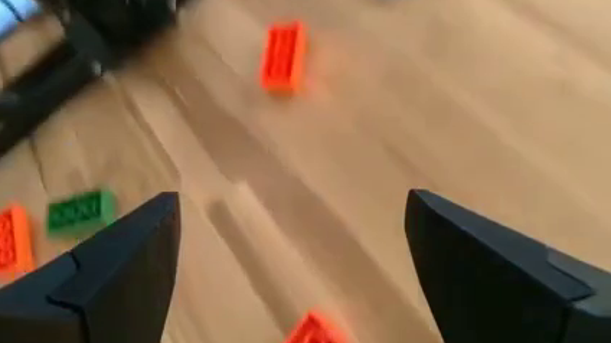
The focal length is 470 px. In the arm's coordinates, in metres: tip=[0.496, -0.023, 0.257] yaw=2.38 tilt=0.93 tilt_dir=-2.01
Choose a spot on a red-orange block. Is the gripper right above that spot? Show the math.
Red-orange block: pixel (284, 51)
Spot straight below the gripper: (416, 324)
Error right in the picture ≈ -0.079 m
Error up in the picture ≈ 0.237 m
Picture right, in the arm's axes = (cos(yaw), sin(yaw)) = (cos(2.38), sin(2.38)) = (-0.724, 0.690)
Picture up, in the arm's axes = (-sin(yaw), cos(yaw)) = (-0.690, -0.724)
Move = error right * picture right + error up * picture up = -0.079 * (-0.724, 0.690) + 0.237 * (-0.690, -0.724) = (-0.106, -0.226) m
Goal = tip + move = (0.496, -0.023) + (-0.106, -0.226) = (0.390, -0.249) m
Length of the move = sqrt((-0.106)^2 + (-0.226)^2) = 0.250 m
Lined up (within 0.02 m)? 0.250 >= 0.02, so no
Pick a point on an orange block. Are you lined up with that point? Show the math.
Orange block: pixel (9, 224)
Spot straight below the gripper: (416, 324)
Error right in the picture ≈ -0.369 m
Error up in the picture ≈ 0.100 m
Picture right, in the arm's axes = (cos(yaw), sin(yaw)) = (cos(2.38), sin(2.38)) = (-0.724, 0.690)
Picture up, in the arm's axes = (-sin(yaw), cos(yaw)) = (-0.690, -0.724)
Move = error right * picture right + error up * picture up = -0.369 * (-0.724, 0.690) + 0.100 * (-0.690, -0.724) = (0.198, -0.327) m
Goal = tip + move = (0.496, -0.023) + (0.198, -0.327) = (0.694, -0.350) m
Length of the move = sqrt(0.198^2 + (-0.327)^2) = 0.382 m
Lined up (within 0.02 m)? 0.382 >= 0.02, so no
